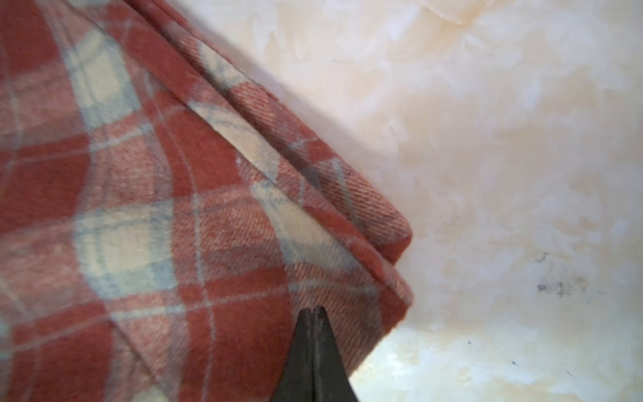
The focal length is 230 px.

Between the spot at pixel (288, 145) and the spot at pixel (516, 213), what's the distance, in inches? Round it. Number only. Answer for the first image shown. 5
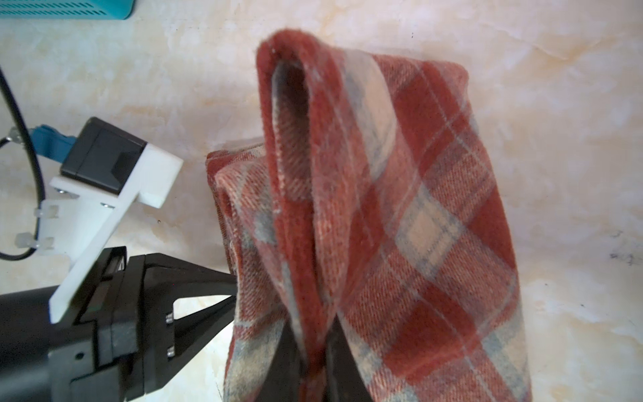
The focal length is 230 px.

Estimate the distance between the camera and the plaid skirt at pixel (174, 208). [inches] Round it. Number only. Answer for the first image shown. 4
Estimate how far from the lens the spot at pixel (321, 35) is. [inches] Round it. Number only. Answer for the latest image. 9
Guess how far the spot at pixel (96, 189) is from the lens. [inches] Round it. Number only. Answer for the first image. 4
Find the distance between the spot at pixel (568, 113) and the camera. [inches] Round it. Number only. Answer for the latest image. 7
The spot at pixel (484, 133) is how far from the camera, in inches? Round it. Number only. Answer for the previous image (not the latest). 5
